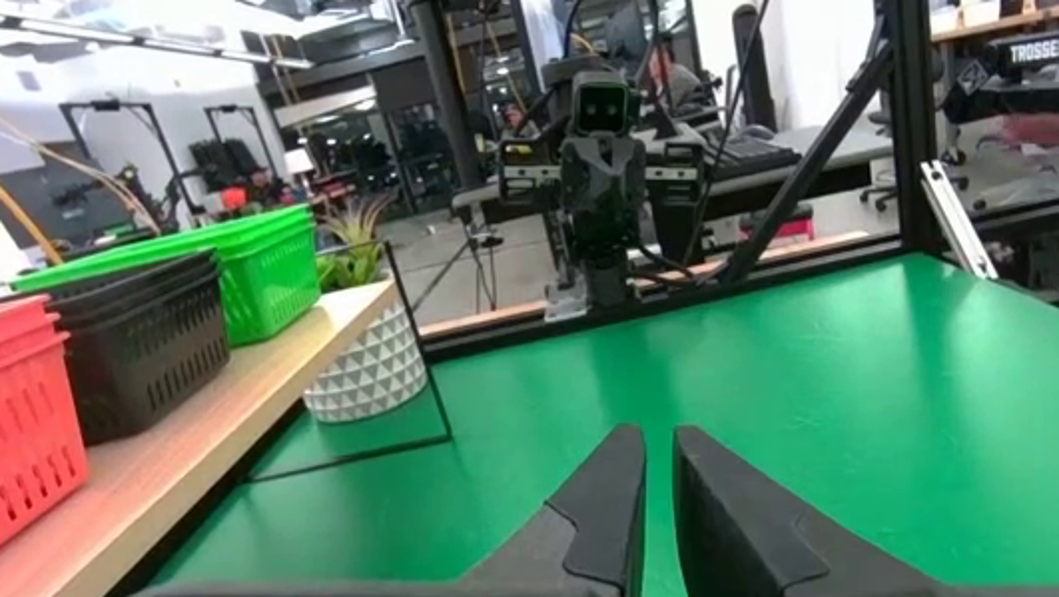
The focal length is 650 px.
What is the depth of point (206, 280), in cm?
34.2
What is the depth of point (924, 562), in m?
0.31
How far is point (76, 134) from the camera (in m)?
3.75
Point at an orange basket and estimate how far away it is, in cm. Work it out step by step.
Position in the image: (18, 456)
Opposite edges: (18, 302), (18, 532)
Size in pixels = 532 − 302 = 230 px
Physical size ≈ 8.0 cm
Depth = focal length × physical size / size in pixels = 650 × 8.0 / 230 = 22.6 cm
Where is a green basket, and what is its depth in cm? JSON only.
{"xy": [262, 244], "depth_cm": 39.9}
